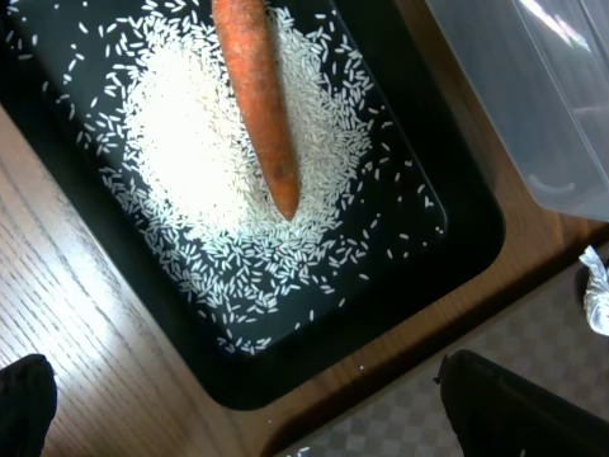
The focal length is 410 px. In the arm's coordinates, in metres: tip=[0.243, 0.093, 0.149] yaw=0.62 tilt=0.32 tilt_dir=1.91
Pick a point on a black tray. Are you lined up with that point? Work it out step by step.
Black tray: at (246, 381)
Going straight down, the gripper lands at: (220, 247)
Offset right in the picture ≈ 0.015 m
Offset up in the picture ≈ -0.080 m
Picture right, in the arm's axes = (cos(yaw), sin(yaw)) = (cos(0.62), sin(0.62)) = (0.814, 0.581)
Picture up, in the arm's axes = (-sin(yaw), cos(yaw)) = (-0.581, 0.814)
Move = offset right * picture right + offset up * picture up = 0.015 * (0.814, 0.581) + (-0.080) * (-0.581, 0.814) = (0.059, -0.056) m
Target = tip + move = (0.243, 0.093) + (0.059, -0.056) = (0.302, 0.037) m
Distance to move = sqrt(0.059^2 + (-0.056)^2) = 0.081 m
Lined up (within 0.02 m)? 0.081 >= 0.02, so no
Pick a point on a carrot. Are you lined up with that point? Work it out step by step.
Carrot: at (244, 65)
Going straight down, the gripper lands at: (220, 247)
Offset right in the picture ≈ 0.011 m
Offset up in the picture ≈ 0.100 m
Picture right, in the arm's axes = (cos(yaw), sin(yaw)) = (cos(0.62), sin(0.62)) = (0.814, 0.581)
Picture up, in the arm's axes = (-sin(yaw), cos(yaw)) = (-0.581, 0.814)
Move = offset right * picture right + offset up * picture up = 0.011 * (0.814, 0.581) + 0.100 * (-0.581, 0.814) = (-0.049, 0.088) m
Target = tip + move = (0.243, 0.093) + (-0.049, 0.088) = (0.194, 0.181) m
Distance to move = sqrt((-0.049)^2 + 0.088^2) = 0.101 m
Lined up (within 0.02 m)? 0.101 >= 0.02, so no
